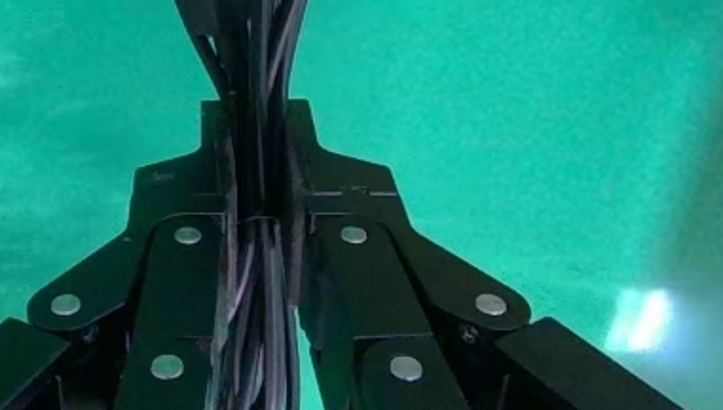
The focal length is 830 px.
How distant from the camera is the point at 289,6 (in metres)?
0.138

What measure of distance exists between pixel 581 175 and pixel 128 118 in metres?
0.199

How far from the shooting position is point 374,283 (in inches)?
4.21

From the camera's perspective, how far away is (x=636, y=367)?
1.369ft

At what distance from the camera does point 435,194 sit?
0.343 m

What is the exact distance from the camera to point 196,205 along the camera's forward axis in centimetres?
12.1

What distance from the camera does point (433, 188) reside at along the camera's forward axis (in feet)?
1.124

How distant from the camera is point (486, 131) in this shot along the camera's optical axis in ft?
1.140

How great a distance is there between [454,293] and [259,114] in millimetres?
49

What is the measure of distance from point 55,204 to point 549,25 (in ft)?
0.681

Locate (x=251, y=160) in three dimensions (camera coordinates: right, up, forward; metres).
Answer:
(-0.019, 0.008, 0.141)

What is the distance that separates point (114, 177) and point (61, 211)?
0.86 inches

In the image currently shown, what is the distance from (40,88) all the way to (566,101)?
215mm

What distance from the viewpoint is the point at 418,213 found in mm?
342

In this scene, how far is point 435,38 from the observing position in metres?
0.325

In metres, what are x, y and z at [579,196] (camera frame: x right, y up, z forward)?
(0.091, 0.005, 0.378)

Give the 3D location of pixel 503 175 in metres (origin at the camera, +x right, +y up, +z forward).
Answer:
(0.056, 0.013, 0.357)
